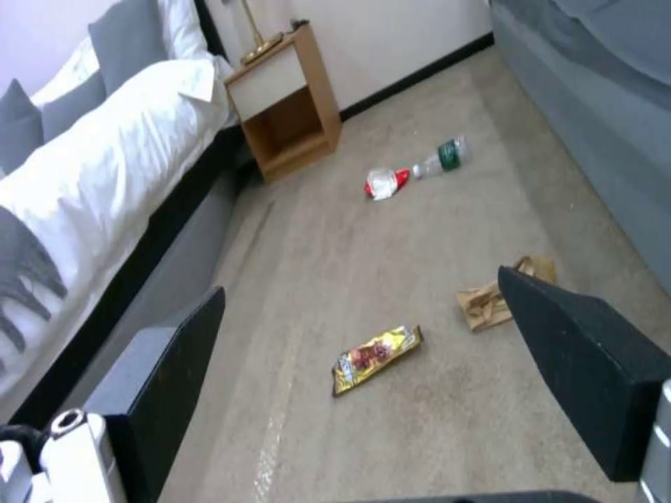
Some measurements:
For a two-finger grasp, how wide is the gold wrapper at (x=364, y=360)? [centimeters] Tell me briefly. The real width of the gold wrapper at (x=364, y=360) is roughly 6.1 centimeters.
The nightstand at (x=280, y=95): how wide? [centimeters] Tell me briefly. The breadth of the nightstand at (x=280, y=95) is about 47.8 centimeters.
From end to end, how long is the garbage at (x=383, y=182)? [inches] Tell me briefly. A ruler laid along the garbage at (x=383, y=182) would read about 5.2 inches.
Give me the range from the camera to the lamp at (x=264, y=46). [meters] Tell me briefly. From the viewpoint of this photo, the lamp at (x=264, y=46) is 1.584 meters away.
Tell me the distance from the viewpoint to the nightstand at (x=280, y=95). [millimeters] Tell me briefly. Seen from the camera, the nightstand at (x=280, y=95) lies at a depth of 1622 millimeters.
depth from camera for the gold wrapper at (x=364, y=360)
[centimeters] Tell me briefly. The estimated depth of the gold wrapper at (x=364, y=360) from the camera is 73.7 centimeters.
